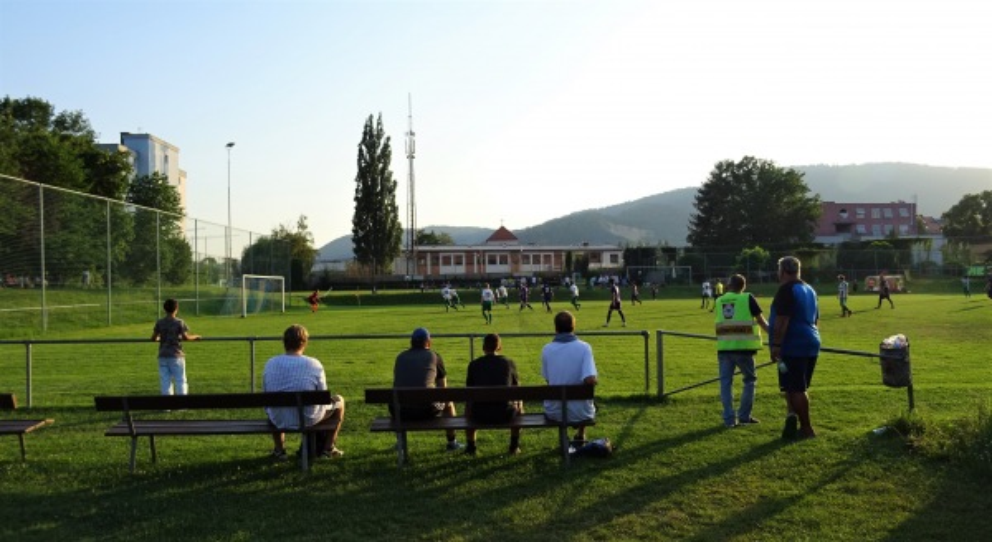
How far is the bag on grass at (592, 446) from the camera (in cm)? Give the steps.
Opposite edges: (571, 450), (613, 447)
Physical span: about 39.7 cm
Apparent span = sqrt((613 - 571)^2 + (450 - 447)^2) = 42 px
Focal length: about 810 px
Depth = focal length * physical span / apparent span = 810 * 39.7 / 42 = 765.6 cm
